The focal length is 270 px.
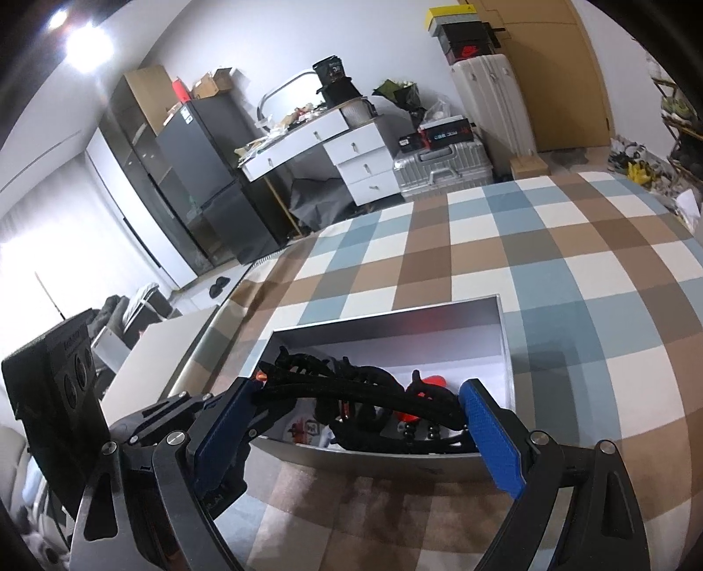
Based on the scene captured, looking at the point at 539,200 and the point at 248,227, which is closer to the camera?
the point at 539,200

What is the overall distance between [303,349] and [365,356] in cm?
5.7

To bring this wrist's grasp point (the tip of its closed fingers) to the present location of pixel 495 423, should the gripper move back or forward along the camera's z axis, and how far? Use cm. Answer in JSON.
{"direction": "back", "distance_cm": 5.2}

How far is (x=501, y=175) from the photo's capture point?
1.21m

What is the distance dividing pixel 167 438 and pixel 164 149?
2383 millimetres

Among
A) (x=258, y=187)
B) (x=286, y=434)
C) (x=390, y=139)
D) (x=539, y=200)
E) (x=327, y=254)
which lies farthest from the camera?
(x=258, y=187)

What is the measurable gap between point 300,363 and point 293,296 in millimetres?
292

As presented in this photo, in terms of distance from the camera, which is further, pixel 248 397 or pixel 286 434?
pixel 286 434

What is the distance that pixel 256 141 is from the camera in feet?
5.12

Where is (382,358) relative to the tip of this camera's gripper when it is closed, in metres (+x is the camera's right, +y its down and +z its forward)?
(0.018, 0.008, 0.091)

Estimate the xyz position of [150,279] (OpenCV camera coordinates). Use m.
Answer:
(-2.561, -0.314, 2.587)

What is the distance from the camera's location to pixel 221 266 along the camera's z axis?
7.971ft

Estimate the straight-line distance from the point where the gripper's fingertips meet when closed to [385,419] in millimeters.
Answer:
59

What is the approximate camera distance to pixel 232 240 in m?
2.04

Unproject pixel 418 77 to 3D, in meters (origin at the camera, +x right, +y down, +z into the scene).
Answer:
(0.380, -1.486, 1.267)

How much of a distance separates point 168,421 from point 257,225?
78.74 inches

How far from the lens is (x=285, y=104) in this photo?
1.54 meters

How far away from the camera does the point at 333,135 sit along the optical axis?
1.33 meters

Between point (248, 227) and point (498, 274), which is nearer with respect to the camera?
point (498, 274)

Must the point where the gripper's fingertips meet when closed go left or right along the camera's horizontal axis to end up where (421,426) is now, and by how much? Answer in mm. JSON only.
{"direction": "right", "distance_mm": 41}

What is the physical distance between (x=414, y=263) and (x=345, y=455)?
0.830 ft

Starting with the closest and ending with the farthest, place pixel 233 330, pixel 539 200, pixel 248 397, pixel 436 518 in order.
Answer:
pixel 248 397, pixel 436 518, pixel 539 200, pixel 233 330

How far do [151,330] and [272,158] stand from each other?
4.596 ft

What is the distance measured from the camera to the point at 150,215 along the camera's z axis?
2.08 m

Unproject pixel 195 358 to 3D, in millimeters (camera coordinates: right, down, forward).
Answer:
(-233, 76, 328)

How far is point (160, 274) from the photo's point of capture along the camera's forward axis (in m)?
2.67

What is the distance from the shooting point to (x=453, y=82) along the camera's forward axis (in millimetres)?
1211
